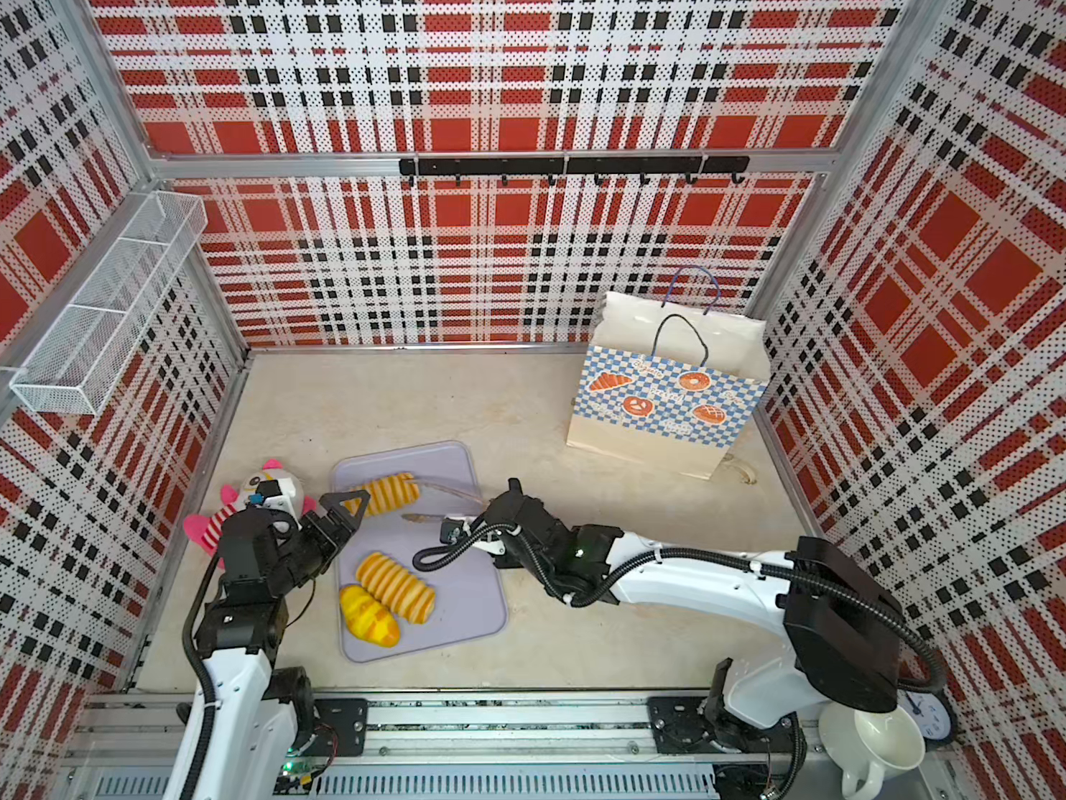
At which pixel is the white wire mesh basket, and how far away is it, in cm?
(75, 369), 69.2 cm
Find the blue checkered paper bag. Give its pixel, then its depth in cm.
(669, 382), 86.5 cm
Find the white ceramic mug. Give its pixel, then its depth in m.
(868, 788), 0.648 m
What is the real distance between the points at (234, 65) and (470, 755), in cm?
107.4
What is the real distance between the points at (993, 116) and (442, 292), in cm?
89.4
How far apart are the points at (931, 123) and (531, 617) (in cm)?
94.1
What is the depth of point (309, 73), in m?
0.816
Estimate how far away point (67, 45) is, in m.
0.750
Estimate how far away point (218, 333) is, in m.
1.176
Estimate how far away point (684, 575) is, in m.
0.514
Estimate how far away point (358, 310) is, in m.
1.207
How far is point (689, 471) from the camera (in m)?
1.008
